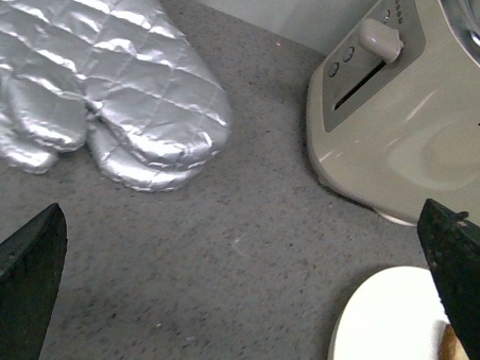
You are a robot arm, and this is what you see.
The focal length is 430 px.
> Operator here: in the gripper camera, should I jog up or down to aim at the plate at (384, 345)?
down
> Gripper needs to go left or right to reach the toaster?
right
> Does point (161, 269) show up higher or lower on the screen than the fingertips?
lower
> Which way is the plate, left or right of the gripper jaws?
right
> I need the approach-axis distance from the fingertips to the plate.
~11.3cm
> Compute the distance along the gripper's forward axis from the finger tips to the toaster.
~16.9cm
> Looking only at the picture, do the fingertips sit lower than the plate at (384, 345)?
no
